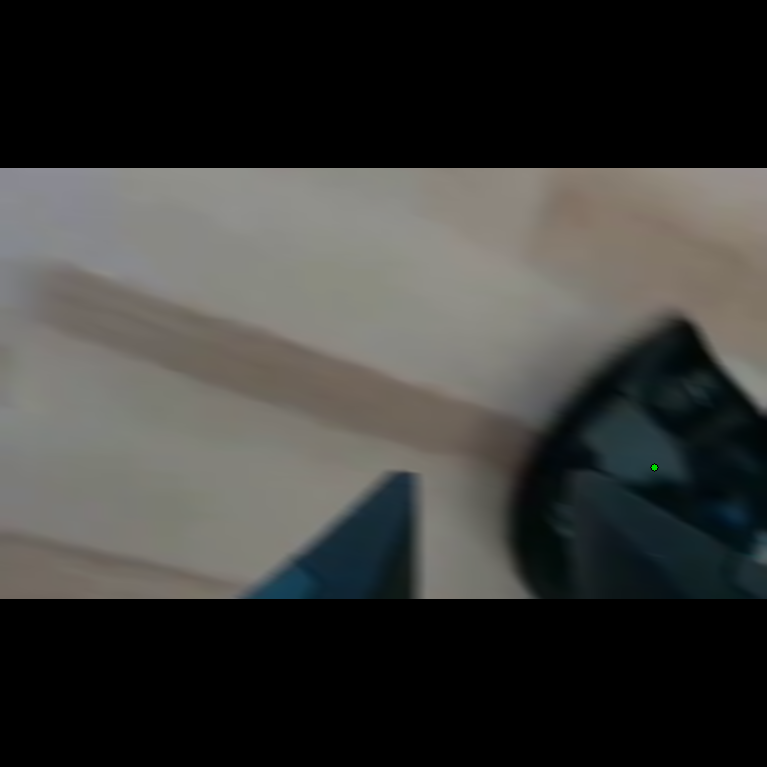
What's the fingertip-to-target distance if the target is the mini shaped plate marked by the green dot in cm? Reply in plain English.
The gap is 10.2 cm.
